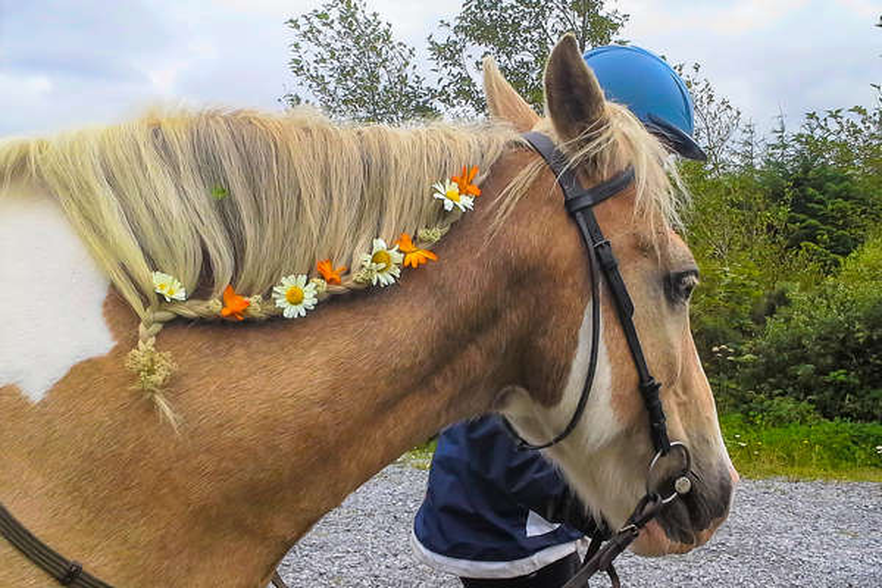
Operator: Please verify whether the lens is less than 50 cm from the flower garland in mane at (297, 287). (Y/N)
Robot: N.
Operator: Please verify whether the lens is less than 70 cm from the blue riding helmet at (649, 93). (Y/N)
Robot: N.
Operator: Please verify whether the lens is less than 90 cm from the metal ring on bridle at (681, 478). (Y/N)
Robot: N.
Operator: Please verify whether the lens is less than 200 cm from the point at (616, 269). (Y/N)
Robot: Y.
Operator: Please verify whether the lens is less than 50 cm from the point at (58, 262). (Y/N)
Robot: N.
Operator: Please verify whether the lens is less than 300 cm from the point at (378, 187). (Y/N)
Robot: Y.
